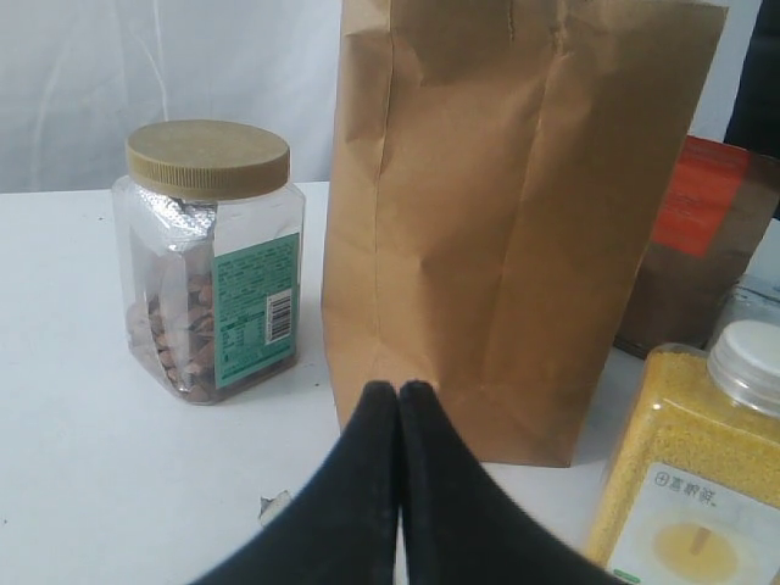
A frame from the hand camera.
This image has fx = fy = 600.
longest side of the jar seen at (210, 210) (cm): 18
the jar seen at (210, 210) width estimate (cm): 12
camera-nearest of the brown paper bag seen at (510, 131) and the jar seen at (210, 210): brown paper bag
